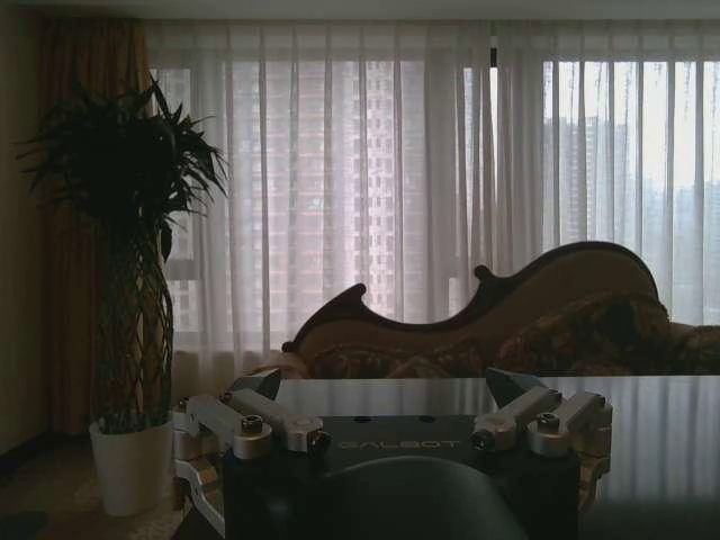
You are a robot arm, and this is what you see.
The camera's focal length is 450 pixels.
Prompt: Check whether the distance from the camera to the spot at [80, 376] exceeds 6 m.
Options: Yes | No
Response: No

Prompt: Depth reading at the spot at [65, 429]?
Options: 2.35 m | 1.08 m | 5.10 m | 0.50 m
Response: 2.35 m

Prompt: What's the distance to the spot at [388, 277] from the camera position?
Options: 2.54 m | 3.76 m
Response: 2.54 m

